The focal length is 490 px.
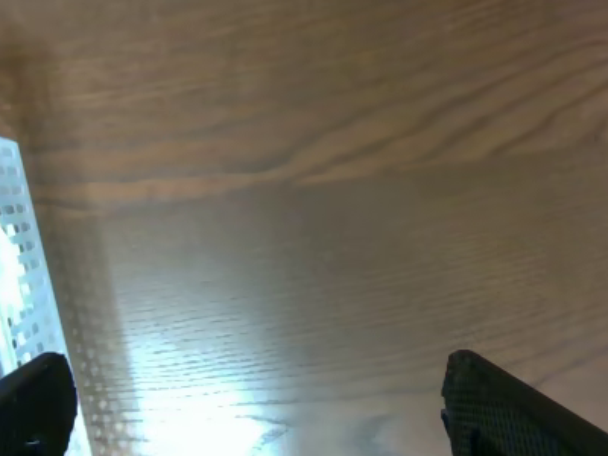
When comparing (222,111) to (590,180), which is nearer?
(222,111)

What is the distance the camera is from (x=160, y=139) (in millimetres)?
348

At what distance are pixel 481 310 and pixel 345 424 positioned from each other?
0.131 metres

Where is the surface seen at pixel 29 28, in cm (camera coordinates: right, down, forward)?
(-19.9, -14.5, 33.2)

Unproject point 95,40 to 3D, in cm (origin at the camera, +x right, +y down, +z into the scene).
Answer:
(-15.1, -13.6, 33.7)

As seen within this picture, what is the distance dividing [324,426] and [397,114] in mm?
237

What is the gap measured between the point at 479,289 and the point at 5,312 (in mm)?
320

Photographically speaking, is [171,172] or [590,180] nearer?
[171,172]

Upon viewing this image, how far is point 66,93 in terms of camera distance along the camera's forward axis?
33.9 cm

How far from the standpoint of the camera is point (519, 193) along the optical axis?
372 mm

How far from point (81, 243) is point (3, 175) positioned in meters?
0.073

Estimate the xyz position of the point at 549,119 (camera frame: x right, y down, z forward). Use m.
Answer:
(0.173, -0.078, 0.368)

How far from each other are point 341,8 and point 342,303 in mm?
212

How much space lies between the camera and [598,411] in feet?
1.291

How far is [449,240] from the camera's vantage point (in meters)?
0.372

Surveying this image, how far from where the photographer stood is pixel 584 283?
383mm

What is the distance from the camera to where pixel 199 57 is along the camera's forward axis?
1.130ft

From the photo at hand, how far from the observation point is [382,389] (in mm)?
380

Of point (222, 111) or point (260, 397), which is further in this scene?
point (260, 397)

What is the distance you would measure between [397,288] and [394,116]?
0.409ft

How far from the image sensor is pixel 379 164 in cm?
36.2
